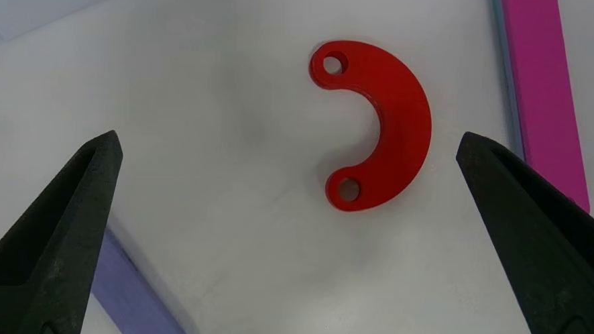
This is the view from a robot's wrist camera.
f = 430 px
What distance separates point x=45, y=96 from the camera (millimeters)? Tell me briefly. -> Point x=45, y=96 sits 173 mm from the camera.
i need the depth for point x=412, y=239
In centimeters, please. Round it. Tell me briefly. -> Point x=412, y=239 lies at roughly 18 cm from the camera.
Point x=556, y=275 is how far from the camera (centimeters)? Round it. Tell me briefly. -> Seen from the camera, point x=556, y=275 lies at a depth of 8 cm.
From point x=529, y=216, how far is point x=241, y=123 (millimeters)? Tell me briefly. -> The Euclidean distance from point x=529, y=216 to point x=241, y=123 measures 114 mm.
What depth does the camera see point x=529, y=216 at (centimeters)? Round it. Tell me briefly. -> The distance between the lens and point x=529, y=216 is 9 cm.
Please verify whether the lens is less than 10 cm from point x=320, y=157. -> No.
